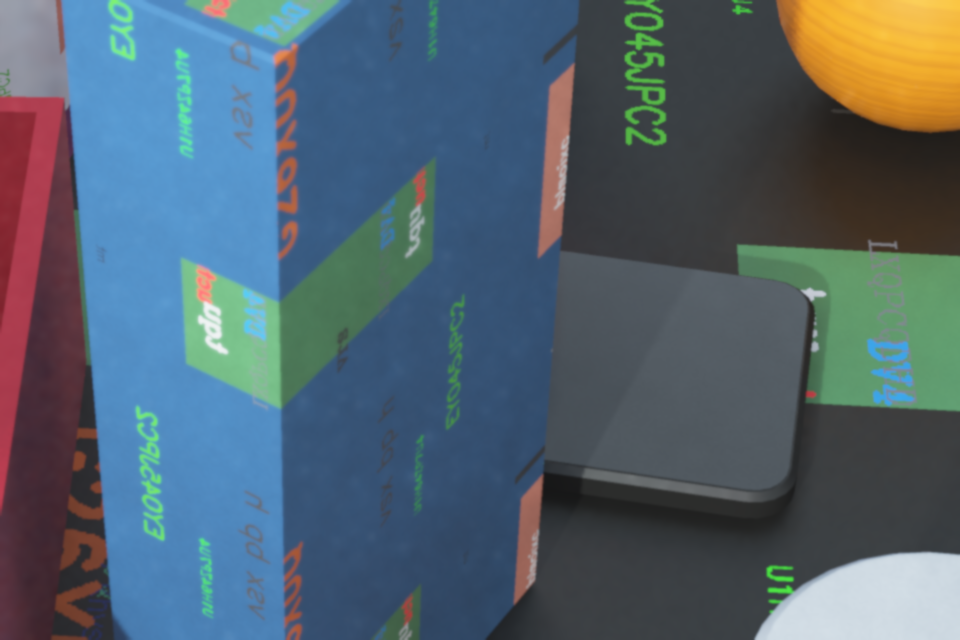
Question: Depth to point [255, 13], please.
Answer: 14.9 inches or so.

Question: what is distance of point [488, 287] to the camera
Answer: That's 18.4 inches.

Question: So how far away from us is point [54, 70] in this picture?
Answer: It's roughly 24.8 inches from the lens.

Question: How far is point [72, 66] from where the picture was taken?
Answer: 15.5 inches or so.

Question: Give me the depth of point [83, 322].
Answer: 23.9 inches.

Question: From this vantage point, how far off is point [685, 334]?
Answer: 23.6 inches or so.

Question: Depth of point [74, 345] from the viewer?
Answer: 22.5 inches or so.

